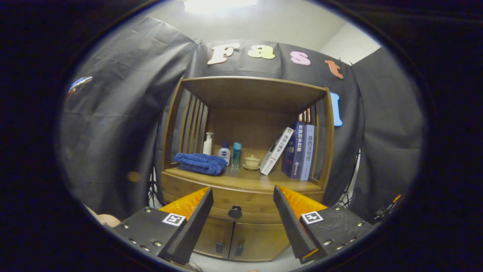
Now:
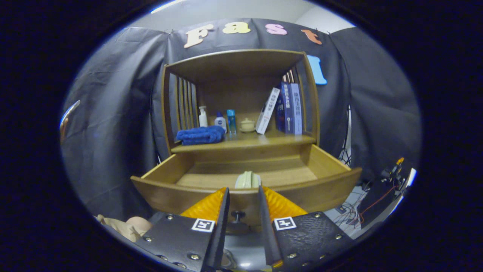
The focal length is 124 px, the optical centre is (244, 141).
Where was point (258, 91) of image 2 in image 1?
[270, 128]
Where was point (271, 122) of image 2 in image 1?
[277, 163]
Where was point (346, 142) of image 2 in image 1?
[349, 185]
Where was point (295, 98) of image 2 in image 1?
[309, 141]
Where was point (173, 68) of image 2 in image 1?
[189, 84]
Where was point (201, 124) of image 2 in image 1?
[204, 151]
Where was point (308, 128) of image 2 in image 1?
[315, 175]
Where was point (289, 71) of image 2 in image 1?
[307, 109]
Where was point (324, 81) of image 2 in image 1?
[340, 123]
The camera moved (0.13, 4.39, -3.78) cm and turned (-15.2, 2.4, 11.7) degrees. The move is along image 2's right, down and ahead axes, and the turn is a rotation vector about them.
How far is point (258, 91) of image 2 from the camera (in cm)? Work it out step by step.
In image 1: (270, 128)
Lens distortion: too large to triangulate
Depth ≈ 69.1 cm
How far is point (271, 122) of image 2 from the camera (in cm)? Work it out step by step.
In image 1: (277, 163)
Lens distortion: small
Without the rotation = (277, 163) rotated by (15.2, -2.4, -11.7) degrees = (272, 123)
Parallax in x = 272 − 271 = 1 px, too small to triangulate
Depth ≈ 72.3 cm
